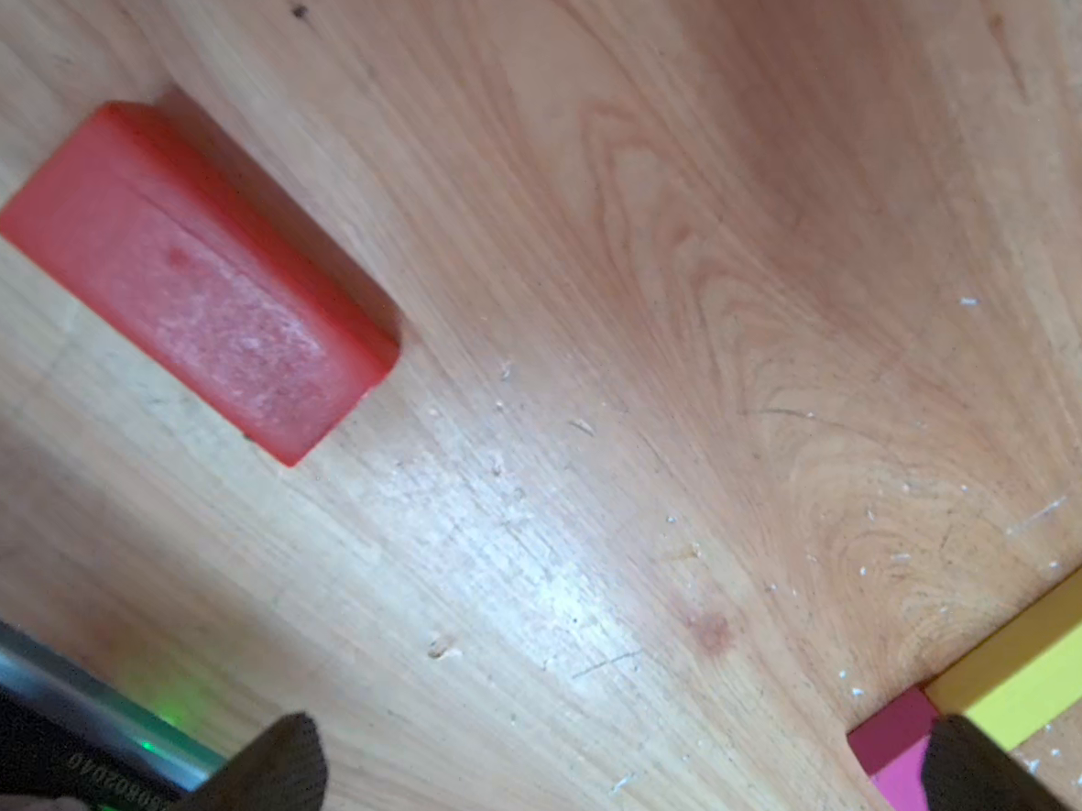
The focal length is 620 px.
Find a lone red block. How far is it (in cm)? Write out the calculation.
Pixel: (195, 284)
Edges: (140, 349), (265, 216)
Size in the image = sqrt((265 - 140)^2 + (349 - 216)^2) = 183 px
True size ≈ 3.2 cm
Distance from the camera = focal length * true size / size in the image = 620 * 3.2 / 183 = 10.8 cm
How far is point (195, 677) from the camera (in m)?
0.150
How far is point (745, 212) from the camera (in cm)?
13.8
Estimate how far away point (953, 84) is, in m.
0.137
